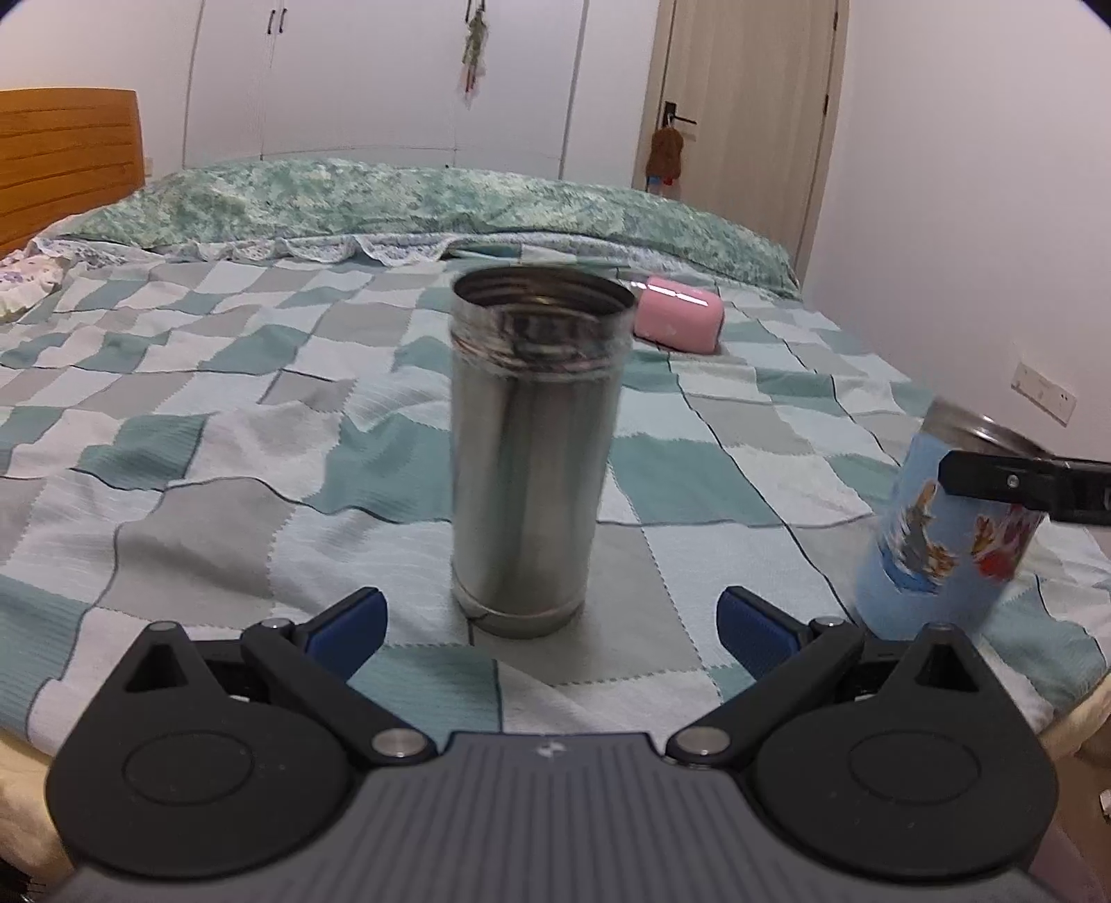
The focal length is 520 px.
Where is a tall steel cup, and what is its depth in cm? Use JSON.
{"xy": [541, 340], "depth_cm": 14.9}
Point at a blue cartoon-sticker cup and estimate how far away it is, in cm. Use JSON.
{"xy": [943, 556], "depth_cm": 17.8}
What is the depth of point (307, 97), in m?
1.56
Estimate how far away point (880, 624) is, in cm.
21.3
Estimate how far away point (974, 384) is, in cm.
129.1
